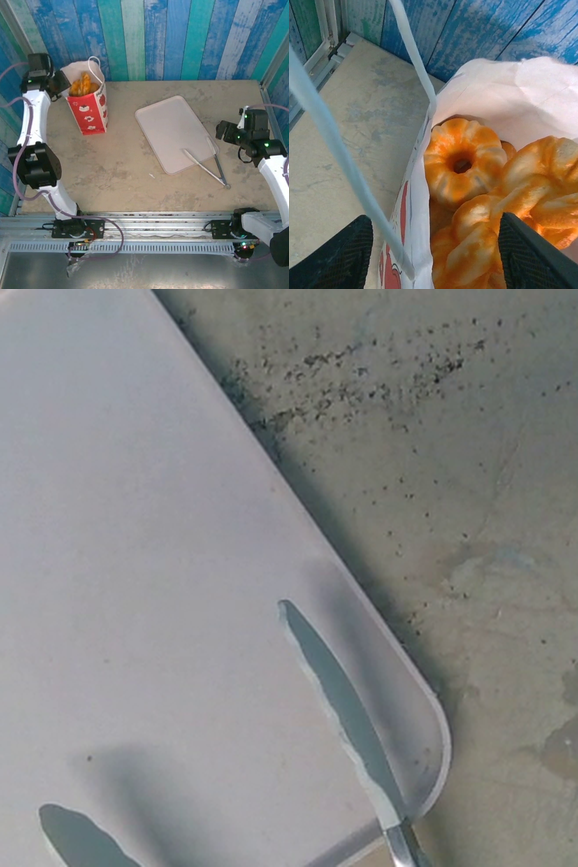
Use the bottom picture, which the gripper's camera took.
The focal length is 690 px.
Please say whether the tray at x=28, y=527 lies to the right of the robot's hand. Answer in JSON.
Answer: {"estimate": false}
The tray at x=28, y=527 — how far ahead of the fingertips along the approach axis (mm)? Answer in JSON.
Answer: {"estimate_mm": 252}
